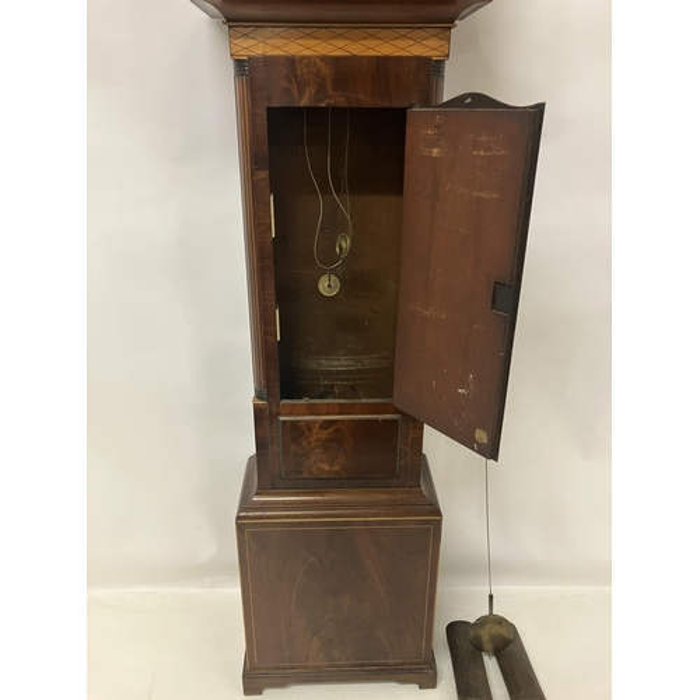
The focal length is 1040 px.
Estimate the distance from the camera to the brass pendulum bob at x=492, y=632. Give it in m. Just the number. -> 2.18
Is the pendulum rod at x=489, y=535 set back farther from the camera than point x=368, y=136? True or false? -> True.
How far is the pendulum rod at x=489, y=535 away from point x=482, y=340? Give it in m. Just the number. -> 0.80
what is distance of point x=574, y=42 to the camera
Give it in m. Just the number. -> 2.09
